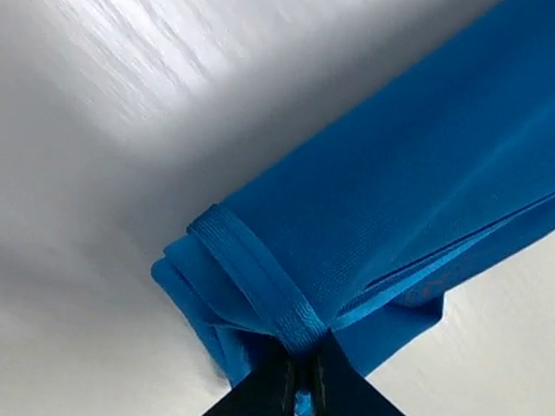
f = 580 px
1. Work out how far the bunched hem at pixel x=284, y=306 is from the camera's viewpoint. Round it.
Around 12 cm
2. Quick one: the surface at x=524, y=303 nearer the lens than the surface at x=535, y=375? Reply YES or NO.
YES
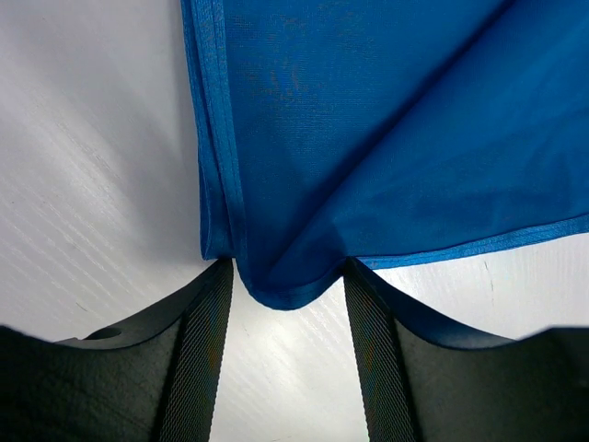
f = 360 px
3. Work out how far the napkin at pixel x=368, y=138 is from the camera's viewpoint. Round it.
Around 14 cm
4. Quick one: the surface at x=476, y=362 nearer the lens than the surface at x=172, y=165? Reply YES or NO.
YES
